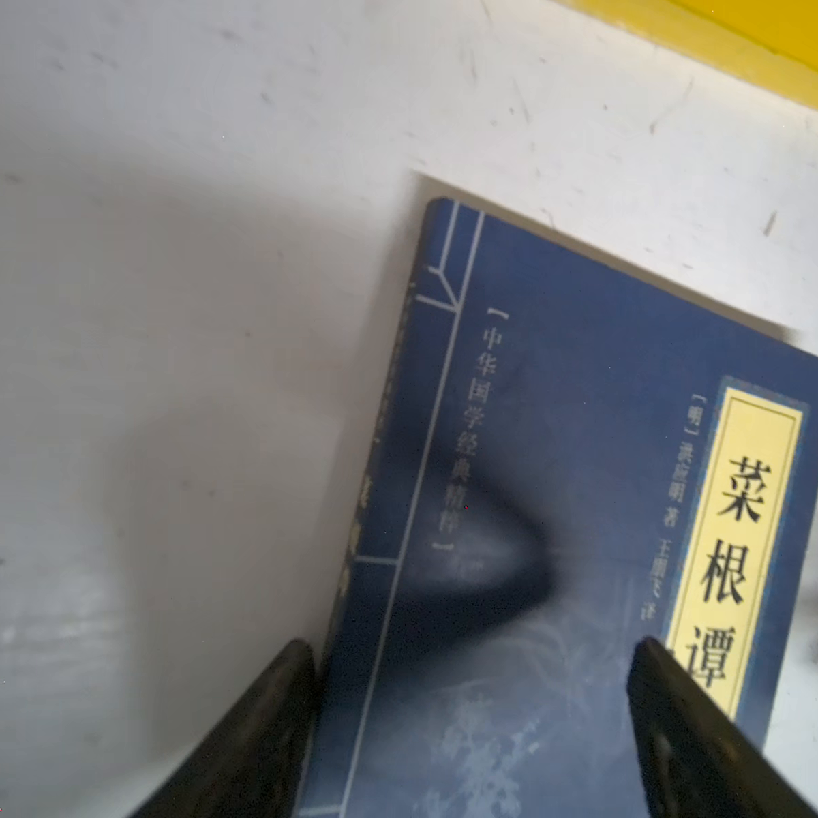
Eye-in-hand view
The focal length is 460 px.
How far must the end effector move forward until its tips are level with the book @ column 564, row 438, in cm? 2.8
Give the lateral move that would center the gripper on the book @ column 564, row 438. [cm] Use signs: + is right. 2.2
